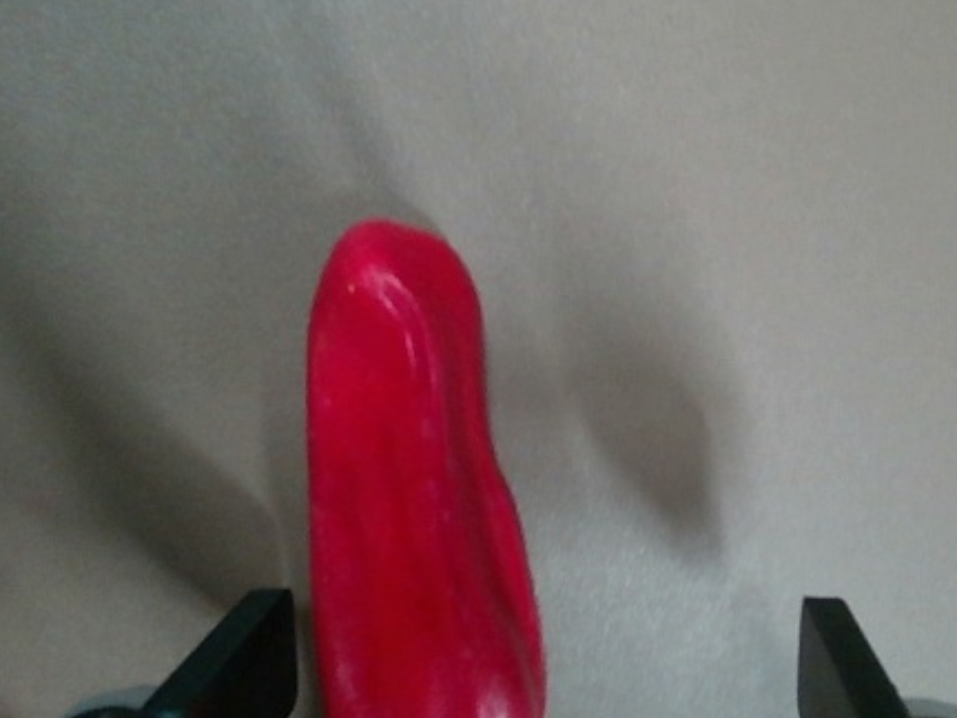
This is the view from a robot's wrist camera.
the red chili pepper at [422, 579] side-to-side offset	left by 1.7 cm
